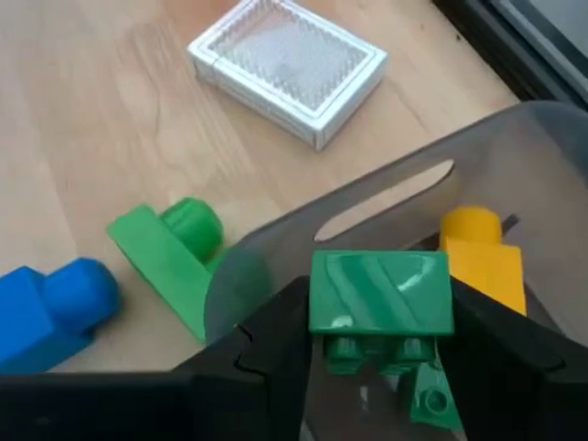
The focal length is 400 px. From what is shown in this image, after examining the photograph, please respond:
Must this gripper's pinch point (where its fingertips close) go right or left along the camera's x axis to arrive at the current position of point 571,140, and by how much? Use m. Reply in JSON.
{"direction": "right", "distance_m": 0.072}

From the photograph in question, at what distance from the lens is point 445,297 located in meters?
0.085

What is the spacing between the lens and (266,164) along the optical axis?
213mm

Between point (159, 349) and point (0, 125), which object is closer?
point (159, 349)

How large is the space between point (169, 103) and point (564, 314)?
23.1 cm

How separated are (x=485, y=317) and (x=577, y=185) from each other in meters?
0.099

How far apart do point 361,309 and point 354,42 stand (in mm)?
181

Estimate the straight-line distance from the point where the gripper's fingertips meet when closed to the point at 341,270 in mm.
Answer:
22

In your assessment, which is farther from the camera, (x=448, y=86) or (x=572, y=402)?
(x=448, y=86)

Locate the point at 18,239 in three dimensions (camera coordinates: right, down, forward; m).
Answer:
(-0.131, 0.009, 0.202)

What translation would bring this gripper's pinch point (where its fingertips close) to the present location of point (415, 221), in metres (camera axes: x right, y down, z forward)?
(0.031, -0.019, 0.059)

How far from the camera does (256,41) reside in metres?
0.223

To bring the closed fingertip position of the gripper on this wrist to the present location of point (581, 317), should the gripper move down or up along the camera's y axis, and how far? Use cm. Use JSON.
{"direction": "down", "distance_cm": 2.6}

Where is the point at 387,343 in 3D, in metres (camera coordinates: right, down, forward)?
(0.021, 0.028, 0.087)

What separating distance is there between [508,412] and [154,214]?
146 mm

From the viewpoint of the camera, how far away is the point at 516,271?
148 millimetres

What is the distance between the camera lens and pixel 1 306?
0.156 meters

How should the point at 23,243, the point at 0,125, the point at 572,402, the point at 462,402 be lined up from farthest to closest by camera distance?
1. the point at 0,125
2. the point at 23,243
3. the point at 462,402
4. the point at 572,402

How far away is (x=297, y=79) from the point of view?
21.1cm

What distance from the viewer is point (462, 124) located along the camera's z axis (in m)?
0.219

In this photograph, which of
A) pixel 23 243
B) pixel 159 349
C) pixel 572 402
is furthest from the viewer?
pixel 23 243

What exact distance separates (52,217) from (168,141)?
0.221ft

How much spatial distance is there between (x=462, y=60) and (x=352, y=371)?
21.4 centimetres

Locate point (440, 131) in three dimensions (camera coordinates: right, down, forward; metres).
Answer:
(0.083, -0.050, 0.217)

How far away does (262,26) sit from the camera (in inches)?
8.96

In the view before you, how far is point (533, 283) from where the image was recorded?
0.586ft

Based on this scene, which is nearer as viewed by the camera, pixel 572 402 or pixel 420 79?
pixel 572 402
